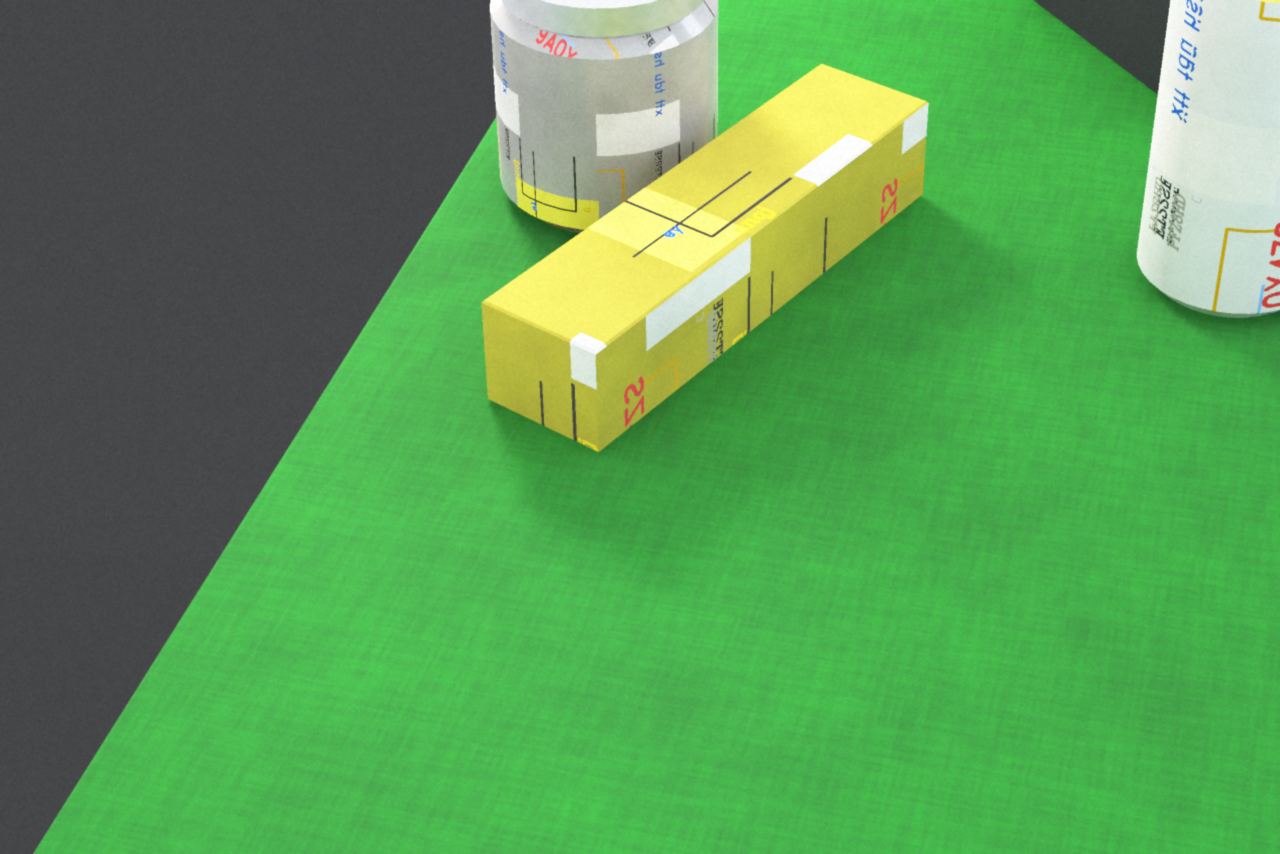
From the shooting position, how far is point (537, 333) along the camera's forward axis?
30.29 inches

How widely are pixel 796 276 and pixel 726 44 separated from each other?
7.20 inches

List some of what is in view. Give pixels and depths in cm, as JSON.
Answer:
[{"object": "box", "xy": [702, 255], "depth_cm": 79.8}]

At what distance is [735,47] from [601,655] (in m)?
0.364

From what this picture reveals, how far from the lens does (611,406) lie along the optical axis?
2.546 feet

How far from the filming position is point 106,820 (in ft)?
2.159

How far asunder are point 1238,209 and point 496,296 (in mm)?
248

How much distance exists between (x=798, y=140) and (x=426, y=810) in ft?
1.003

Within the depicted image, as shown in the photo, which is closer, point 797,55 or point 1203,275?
point 1203,275

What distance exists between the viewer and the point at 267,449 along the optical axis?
7.565ft

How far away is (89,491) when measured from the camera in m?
2.260

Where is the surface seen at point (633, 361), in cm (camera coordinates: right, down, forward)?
(-0.2, -2.1, 77.7)

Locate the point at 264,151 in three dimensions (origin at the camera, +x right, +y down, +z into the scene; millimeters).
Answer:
(-425, -312, 2735)

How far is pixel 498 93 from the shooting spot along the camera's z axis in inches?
34.28

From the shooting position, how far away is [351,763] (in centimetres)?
67.4

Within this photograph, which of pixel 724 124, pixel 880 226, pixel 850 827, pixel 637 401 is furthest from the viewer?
pixel 724 124

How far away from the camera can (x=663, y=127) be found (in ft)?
2.799

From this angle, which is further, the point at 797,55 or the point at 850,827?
the point at 797,55
